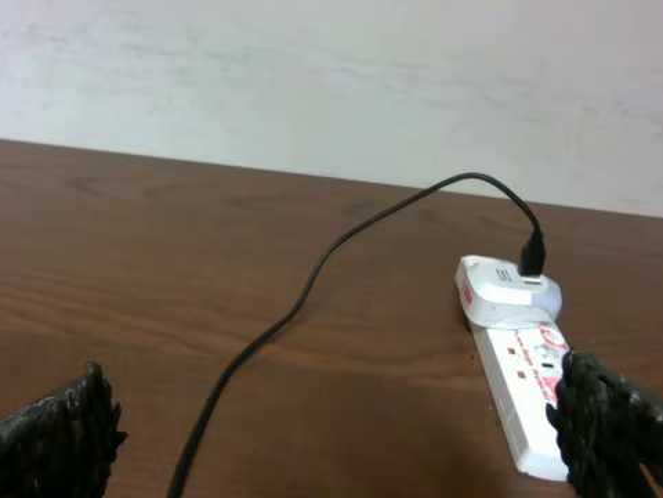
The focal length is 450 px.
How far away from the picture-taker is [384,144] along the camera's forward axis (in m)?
0.60

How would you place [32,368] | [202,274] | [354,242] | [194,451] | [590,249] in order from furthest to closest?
[590,249], [354,242], [202,274], [32,368], [194,451]

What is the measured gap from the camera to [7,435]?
0.07 m

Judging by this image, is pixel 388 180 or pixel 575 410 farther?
pixel 388 180

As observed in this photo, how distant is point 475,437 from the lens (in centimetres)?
29.2

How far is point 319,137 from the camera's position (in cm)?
60.5

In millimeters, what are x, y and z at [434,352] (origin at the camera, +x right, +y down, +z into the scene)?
(82, 82, 357)

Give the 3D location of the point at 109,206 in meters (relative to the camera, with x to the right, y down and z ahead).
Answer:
(-0.253, -0.048, 0.506)

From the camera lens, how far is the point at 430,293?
0.42m

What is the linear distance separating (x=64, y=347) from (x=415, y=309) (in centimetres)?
28.1

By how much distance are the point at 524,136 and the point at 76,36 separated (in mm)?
586

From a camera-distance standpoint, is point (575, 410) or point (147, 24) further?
point (147, 24)

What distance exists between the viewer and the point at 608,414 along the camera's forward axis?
8.0cm

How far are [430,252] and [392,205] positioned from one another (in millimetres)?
111

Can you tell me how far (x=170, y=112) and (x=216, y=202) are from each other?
161mm

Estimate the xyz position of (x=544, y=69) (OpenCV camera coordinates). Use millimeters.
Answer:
(259, -217, 543)

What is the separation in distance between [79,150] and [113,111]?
8.8 centimetres

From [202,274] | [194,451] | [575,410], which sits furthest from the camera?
[202,274]

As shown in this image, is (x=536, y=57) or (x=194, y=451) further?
(x=536, y=57)

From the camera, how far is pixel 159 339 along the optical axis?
1.111 ft

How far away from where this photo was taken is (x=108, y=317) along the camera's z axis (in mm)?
352

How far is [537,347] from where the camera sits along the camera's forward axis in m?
0.33

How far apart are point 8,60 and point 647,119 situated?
0.83 meters
